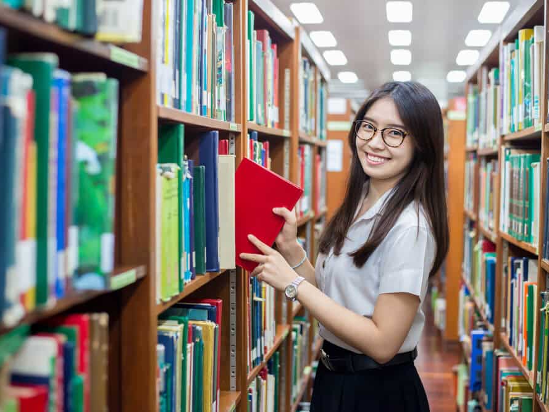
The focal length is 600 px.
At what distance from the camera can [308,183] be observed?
135 inches

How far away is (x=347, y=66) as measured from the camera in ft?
24.8

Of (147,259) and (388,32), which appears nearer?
(147,259)

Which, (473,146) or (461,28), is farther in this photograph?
(461,28)

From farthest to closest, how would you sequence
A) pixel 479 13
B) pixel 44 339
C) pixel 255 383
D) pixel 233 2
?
1. pixel 479 13
2. pixel 255 383
3. pixel 233 2
4. pixel 44 339

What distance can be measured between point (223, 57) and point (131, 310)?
850mm

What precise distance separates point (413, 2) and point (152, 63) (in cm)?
403

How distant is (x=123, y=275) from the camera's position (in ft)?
3.42

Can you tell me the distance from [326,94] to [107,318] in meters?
3.38

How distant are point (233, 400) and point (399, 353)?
0.53 meters

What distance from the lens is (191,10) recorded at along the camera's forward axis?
4.74 feet

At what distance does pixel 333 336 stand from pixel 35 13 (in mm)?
1225

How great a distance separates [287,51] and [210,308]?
61.4 inches

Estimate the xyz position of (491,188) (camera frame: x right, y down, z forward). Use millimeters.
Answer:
(1164, -96, 3187)

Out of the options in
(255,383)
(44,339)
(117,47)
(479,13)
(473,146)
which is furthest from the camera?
(479,13)

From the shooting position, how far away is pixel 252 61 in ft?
6.90

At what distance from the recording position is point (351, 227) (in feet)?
5.84

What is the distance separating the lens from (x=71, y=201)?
88 centimetres

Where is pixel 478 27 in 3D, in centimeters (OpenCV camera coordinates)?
(188, -165, 549)

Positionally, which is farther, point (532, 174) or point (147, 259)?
point (532, 174)

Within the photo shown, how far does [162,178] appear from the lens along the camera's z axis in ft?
4.03

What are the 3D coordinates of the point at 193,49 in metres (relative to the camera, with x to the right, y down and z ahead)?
(-0.20, -0.39, 1.47)

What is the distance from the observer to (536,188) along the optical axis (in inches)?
85.4
